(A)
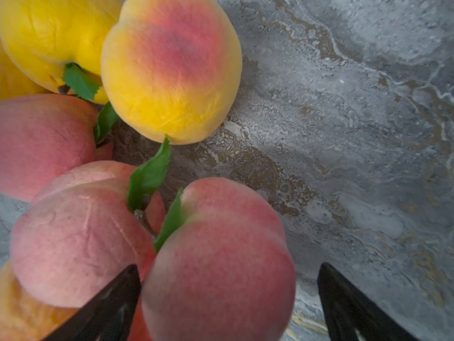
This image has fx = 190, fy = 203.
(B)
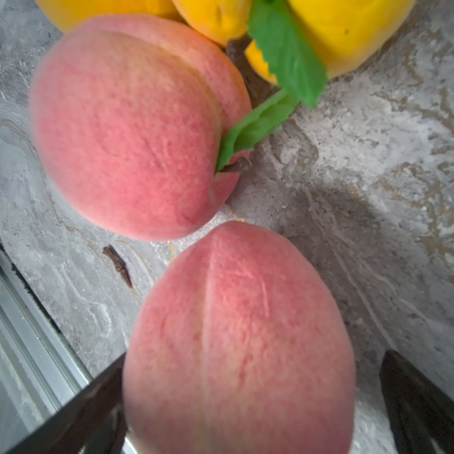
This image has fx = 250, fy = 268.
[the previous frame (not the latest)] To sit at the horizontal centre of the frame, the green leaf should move right.
